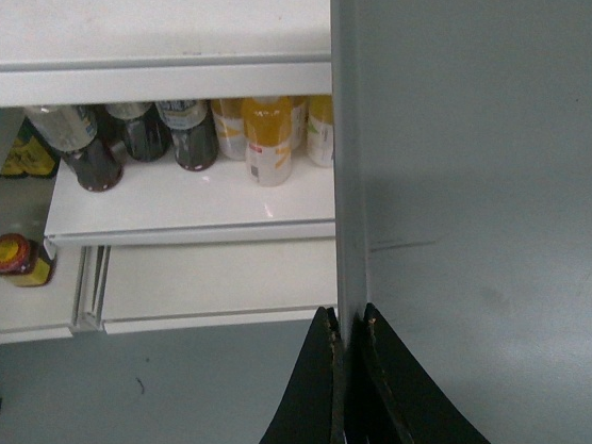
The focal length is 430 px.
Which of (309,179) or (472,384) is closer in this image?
(472,384)

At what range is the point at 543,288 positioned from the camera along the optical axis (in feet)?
0.358

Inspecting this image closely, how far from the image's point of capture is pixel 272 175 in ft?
1.931

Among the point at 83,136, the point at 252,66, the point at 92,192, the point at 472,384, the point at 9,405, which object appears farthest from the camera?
the point at 9,405

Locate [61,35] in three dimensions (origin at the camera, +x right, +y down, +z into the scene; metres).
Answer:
(-0.191, -0.152, 0.358)

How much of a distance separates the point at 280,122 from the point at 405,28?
1.309 feet

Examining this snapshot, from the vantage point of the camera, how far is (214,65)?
34.9 centimetres

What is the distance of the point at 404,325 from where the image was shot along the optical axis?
10.4 cm

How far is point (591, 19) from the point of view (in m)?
0.130

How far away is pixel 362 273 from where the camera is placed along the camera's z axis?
91 mm

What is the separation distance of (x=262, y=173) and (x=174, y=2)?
248 millimetres

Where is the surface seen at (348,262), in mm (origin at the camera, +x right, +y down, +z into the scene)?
(11, 9, 94)

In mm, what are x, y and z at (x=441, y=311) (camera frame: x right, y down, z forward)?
(35, 22, 105)

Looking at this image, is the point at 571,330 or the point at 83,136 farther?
the point at 83,136

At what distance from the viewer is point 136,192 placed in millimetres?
622

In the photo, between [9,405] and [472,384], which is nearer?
[472,384]

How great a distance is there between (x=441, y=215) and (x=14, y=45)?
0.383 meters

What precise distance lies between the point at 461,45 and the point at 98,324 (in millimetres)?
818

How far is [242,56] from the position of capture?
0.347 meters

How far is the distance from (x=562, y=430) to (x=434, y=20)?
114 millimetres

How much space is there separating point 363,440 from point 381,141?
0.241 feet

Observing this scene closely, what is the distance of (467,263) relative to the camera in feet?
0.354

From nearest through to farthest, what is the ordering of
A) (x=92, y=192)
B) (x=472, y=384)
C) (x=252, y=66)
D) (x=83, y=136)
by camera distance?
(x=472, y=384)
(x=252, y=66)
(x=83, y=136)
(x=92, y=192)
